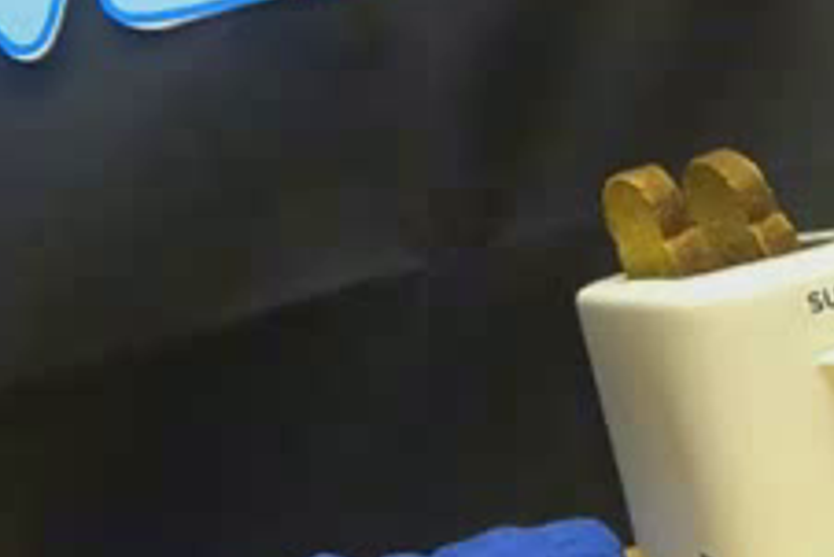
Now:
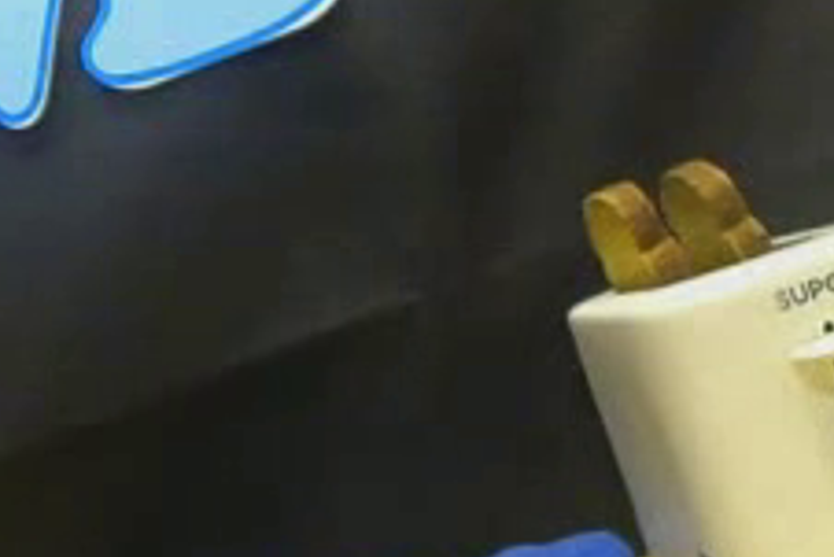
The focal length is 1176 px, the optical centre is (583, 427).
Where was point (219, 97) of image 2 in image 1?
[234, 45]
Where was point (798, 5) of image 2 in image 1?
[832, 0]
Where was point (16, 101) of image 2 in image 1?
[25, 33]
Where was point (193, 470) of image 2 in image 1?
[174, 426]
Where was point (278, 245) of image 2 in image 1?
[283, 201]
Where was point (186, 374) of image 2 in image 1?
[175, 327]
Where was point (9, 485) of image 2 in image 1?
out of view
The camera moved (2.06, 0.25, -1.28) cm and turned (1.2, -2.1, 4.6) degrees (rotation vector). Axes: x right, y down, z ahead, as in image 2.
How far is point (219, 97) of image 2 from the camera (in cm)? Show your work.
Same point in image 1: (234, 45)
Lens distortion: too large to triangulate
Depth ≈ 64.3 cm
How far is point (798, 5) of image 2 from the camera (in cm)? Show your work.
Same point in image 1: (832, 0)
Lens distortion: too large to triangulate
Depth ≈ 69.1 cm
